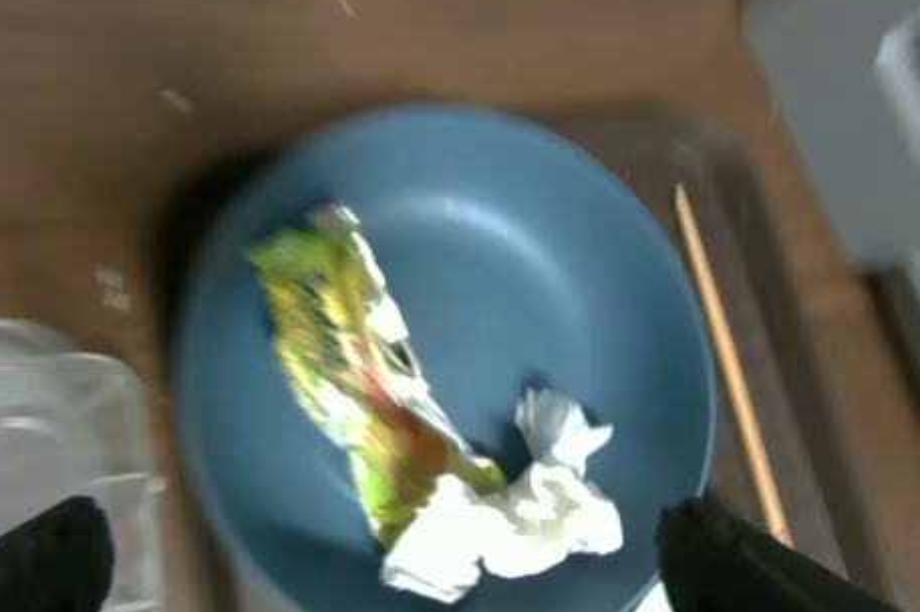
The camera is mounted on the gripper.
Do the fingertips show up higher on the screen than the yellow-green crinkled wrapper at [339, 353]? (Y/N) N.
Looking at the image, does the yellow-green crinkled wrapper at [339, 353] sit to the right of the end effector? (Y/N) N.
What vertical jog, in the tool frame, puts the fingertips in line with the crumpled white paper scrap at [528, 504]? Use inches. In the tool frame, the vertical correction needed to align with the crumpled white paper scrap at [528, 504] is 4.0 in down.
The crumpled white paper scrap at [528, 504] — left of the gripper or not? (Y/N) N.
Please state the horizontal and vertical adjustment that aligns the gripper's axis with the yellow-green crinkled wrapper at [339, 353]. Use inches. To center the yellow-green crinkled wrapper at [339, 353] on the tool axis, the gripper moves 0.6 in to the left and 2.1 in down.
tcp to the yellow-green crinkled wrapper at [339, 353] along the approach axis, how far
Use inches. 5.7 in in the pointing direction.
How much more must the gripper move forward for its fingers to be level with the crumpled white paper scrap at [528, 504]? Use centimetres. The crumpled white paper scrap at [528, 504] is 11.5 cm ahead.
